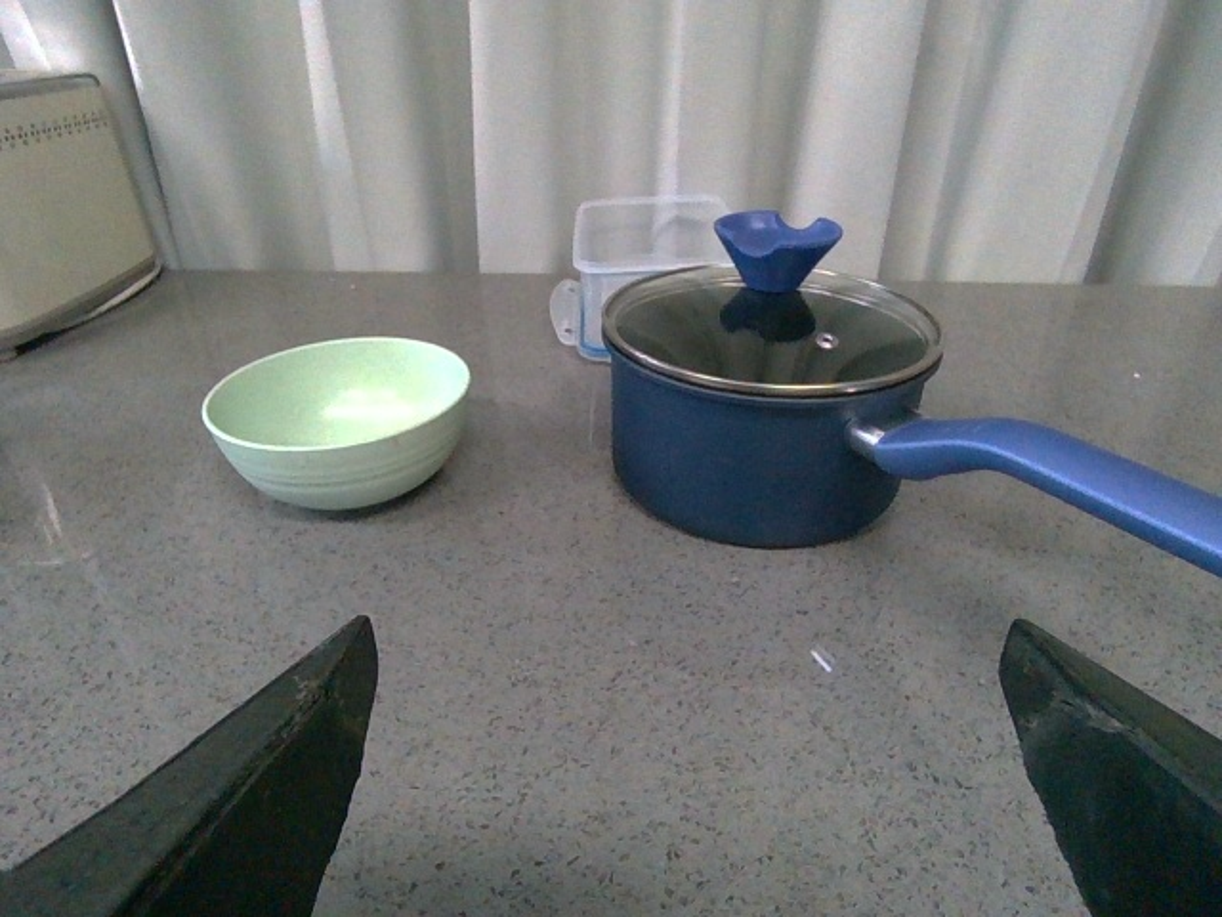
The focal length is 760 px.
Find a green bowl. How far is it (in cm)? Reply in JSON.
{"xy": [340, 417], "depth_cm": 44.9}
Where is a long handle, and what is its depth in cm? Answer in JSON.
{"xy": [1051, 486], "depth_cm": 25.7}
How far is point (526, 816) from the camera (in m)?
0.245
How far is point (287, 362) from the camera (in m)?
0.430
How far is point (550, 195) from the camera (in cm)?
71.5
